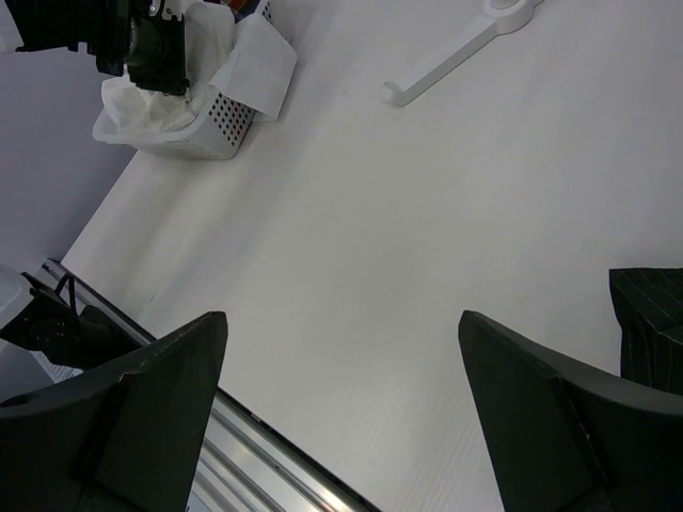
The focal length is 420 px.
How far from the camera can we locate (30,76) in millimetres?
669

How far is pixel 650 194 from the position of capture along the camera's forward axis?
36.8 centimetres

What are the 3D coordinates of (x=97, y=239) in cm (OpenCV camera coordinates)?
(-43.8, -3.7, 73.2)

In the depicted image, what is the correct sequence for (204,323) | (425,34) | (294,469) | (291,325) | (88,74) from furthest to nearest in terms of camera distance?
1. (88,74)
2. (425,34)
3. (291,325)
4. (294,469)
5. (204,323)

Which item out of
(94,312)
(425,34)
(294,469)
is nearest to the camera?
(294,469)

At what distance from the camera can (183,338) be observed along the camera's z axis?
0.368 ft

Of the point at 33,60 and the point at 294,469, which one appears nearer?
the point at 294,469

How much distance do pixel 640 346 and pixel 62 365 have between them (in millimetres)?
624

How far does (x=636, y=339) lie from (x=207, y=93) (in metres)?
0.569

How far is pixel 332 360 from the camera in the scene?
1.438ft

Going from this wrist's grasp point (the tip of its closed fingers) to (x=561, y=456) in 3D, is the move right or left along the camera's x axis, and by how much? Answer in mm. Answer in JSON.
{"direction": "right", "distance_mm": 43}

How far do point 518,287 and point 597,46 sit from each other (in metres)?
0.292

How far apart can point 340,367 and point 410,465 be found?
114 mm

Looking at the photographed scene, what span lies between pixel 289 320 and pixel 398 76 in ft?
1.175

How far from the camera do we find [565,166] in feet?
1.353

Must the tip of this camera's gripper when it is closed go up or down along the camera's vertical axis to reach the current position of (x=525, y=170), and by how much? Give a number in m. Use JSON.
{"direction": "up", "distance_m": 0.113}

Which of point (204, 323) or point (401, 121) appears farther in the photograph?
point (401, 121)

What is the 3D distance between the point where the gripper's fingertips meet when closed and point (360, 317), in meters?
0.298

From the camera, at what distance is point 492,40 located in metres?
0.522

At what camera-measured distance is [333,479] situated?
0.391 metres

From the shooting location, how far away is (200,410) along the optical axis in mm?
123

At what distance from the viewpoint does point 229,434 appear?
1.486ft

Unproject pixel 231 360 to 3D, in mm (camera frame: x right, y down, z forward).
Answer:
(-136, 118, 495)

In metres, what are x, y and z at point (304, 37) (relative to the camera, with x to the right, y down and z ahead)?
(-0.070, -0.377, 0.703)

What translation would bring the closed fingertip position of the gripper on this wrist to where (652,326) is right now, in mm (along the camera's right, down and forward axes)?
(209, 25, 130)

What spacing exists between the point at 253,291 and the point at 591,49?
477 mm

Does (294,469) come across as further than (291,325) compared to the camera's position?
No
